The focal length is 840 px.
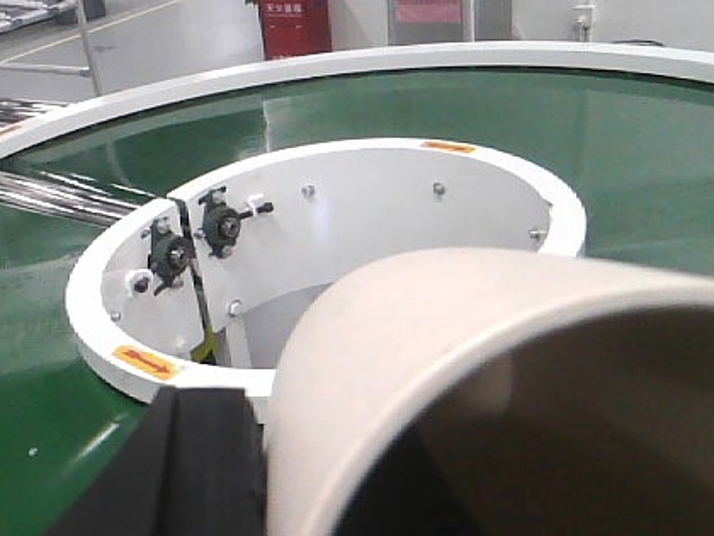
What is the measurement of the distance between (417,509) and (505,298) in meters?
0.026

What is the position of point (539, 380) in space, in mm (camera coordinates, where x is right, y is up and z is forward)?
(34, -21, 164)

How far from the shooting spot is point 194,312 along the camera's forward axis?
1.211 meters

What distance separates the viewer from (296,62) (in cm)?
174.6

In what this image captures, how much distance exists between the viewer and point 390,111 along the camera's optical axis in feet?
4.978

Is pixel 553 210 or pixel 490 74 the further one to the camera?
pixel 490 74

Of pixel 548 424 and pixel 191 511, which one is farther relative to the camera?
pixel 548 424

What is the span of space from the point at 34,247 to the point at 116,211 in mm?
137

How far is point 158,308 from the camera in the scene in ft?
3.707

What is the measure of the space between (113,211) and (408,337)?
1193 mm

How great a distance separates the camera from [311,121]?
4.962 ft

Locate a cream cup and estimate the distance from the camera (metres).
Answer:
(432,358), 0.094 metres

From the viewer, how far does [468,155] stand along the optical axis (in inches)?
46.82

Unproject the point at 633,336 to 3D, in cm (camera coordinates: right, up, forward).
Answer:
(4.4, -1.1, 14.1)

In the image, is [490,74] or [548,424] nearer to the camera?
[548,424]

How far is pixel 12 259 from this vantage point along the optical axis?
112.0 centimetres

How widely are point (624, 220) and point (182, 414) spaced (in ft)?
3.347

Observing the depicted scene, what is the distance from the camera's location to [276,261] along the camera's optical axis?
1.296 metres
